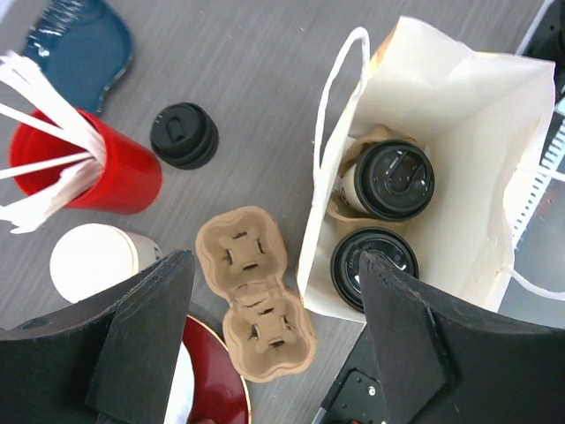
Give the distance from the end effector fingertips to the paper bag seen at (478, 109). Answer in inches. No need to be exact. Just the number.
10
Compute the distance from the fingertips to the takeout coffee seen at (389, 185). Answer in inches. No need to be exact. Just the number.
10
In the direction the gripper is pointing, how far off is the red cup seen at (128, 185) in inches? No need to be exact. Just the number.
8
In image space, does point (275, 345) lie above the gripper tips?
no
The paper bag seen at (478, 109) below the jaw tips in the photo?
no
